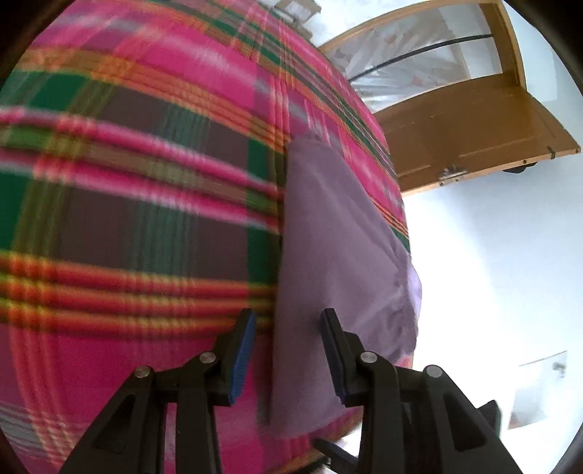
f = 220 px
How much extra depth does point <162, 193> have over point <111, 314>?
3.0 cm

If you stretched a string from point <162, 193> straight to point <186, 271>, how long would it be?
4.5 cm

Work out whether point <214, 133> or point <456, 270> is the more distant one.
point <456, 270>

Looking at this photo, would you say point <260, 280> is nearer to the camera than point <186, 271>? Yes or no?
no

